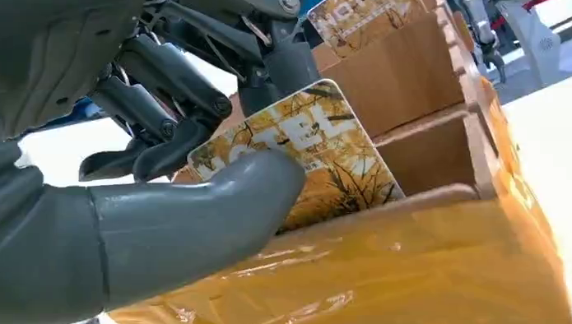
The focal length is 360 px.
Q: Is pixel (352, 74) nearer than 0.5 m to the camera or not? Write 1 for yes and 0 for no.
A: 1
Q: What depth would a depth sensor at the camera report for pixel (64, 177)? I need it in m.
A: 0.466
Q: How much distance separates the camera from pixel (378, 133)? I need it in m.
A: 0.223
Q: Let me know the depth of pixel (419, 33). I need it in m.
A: 0.194
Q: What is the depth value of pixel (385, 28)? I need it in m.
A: 0.202
